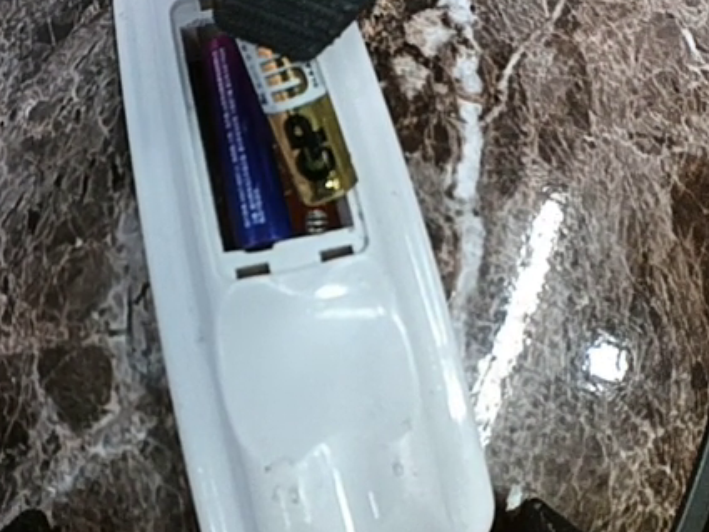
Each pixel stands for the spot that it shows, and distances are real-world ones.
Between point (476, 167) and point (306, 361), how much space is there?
60mm

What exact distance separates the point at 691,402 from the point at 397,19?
112mm

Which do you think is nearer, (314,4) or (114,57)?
(314,4)

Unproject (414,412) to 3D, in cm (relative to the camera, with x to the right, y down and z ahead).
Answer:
(1.0, 2.3, 8.7)

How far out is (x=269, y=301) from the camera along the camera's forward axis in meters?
0.087

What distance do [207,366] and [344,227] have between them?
0.031 m

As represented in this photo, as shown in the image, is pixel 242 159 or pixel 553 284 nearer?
pixel 242 159

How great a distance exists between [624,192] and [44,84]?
13.7 cm

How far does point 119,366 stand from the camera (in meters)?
0.101

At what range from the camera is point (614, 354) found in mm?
114

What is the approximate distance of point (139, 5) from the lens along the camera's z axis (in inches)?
4.01

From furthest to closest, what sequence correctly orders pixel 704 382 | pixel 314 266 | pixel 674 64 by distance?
1. pixel 674 64
2. pixel 704 382
3. pixel 314 266

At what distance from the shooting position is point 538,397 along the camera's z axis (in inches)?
4.33

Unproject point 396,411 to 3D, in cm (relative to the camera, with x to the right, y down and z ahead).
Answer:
(0.7, 2.2, 8.6)

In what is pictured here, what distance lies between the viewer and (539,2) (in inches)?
5.29

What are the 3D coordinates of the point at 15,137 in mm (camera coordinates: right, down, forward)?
(-75, -28, 109)

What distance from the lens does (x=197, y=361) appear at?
0.084 m

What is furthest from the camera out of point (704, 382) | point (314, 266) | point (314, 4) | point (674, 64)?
point (674, 64)

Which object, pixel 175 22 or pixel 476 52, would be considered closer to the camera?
pixel 175 22

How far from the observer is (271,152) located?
0.312 ft

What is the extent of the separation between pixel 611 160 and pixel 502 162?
0.095 ft

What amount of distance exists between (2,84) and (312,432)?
106 millimetres

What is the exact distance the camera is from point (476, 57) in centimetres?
12.7
